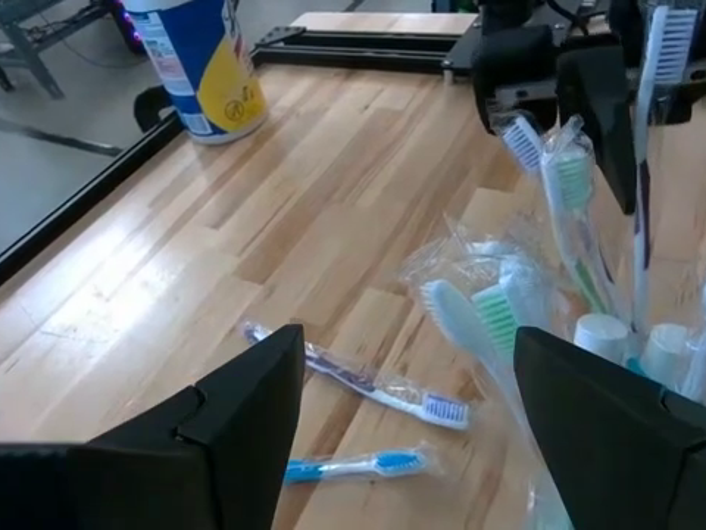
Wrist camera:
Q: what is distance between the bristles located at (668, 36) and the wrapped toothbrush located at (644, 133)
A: 4.5 cm
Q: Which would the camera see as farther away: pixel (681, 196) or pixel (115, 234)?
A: pixel (115, 234)
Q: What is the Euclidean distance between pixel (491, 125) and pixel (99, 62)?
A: 379.3 cm
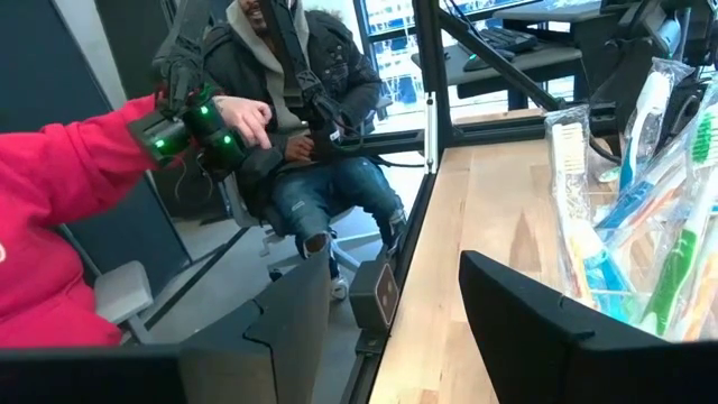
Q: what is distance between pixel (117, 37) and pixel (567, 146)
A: 313.3 cm
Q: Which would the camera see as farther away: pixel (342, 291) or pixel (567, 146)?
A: pixel (342, 291)
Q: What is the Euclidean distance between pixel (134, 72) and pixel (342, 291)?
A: 226.1 cm
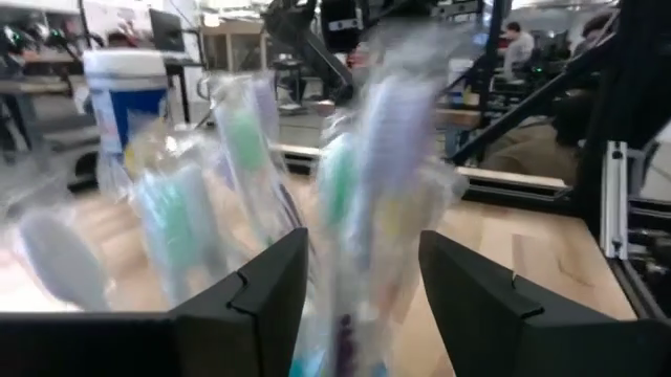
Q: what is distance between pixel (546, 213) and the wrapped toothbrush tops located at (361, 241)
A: 48.1 cm
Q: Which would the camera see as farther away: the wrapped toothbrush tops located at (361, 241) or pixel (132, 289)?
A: pixel (132, 289)
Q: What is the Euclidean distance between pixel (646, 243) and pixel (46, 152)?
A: 387.5 cm
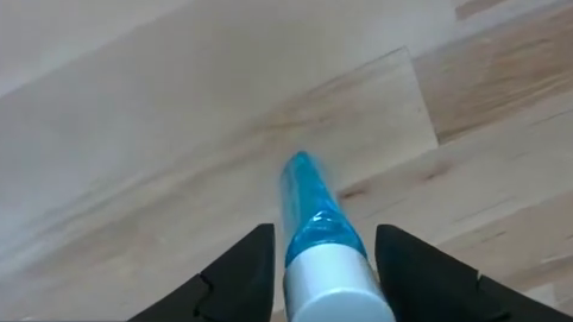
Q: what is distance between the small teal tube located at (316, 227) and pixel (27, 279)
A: 14.4 cm
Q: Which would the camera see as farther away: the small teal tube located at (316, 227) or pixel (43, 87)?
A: pixel (43, 87)
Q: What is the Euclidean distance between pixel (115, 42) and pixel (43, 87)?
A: 3.3 cm
